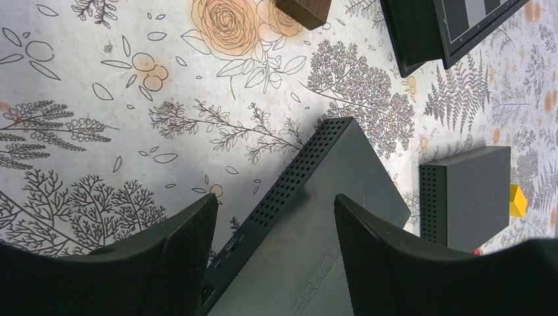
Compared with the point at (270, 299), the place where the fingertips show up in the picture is higher.
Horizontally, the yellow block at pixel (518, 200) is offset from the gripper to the right.
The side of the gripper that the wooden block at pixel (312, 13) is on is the right.
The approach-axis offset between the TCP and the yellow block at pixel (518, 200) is 11 centimeters.
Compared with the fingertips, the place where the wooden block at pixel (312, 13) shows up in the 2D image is higher.
